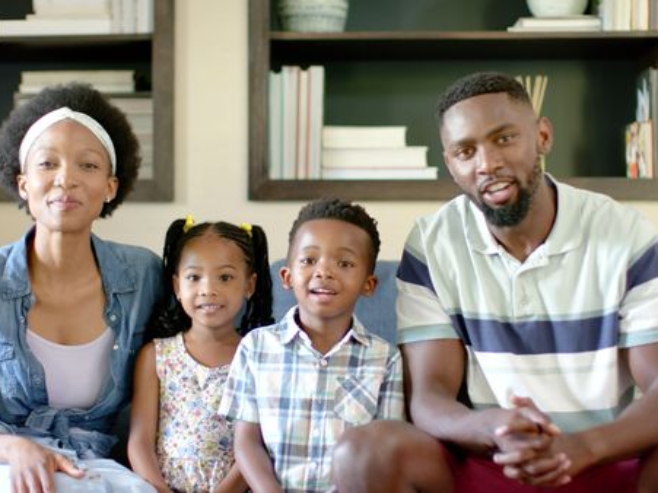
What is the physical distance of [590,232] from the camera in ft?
6.19

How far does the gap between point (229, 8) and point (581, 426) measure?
5.31 feet

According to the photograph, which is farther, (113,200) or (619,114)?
(619,114)

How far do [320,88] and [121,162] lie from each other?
0.89m

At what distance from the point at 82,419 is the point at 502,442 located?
0.83 m

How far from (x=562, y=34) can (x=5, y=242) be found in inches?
63.3

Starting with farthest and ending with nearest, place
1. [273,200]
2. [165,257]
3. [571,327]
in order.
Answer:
[273,200], [165,257], [571,327]

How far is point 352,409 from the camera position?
1932 mm

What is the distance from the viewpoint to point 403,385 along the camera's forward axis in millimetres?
1955

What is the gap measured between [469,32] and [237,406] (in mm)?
1375

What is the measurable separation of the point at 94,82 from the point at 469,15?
3.57ft

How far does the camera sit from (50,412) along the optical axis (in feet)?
6.59

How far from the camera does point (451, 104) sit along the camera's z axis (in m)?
1.92

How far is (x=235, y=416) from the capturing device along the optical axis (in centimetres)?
198

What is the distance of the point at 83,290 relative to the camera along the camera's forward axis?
2088 millimetres

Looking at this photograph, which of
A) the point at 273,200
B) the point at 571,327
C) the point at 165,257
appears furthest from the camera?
the point at 273,200

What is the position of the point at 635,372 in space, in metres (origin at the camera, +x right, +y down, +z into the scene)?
(0.50, 0.21, 1.80)

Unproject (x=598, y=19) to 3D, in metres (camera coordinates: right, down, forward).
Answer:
(0.72, -0.60, 2.93)

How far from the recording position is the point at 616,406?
1.84 m

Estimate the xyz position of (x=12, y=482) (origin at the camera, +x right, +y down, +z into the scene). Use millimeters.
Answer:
(-518, 386, 1785)

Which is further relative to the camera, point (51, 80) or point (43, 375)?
point (51, 80)

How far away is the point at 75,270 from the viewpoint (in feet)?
6.89
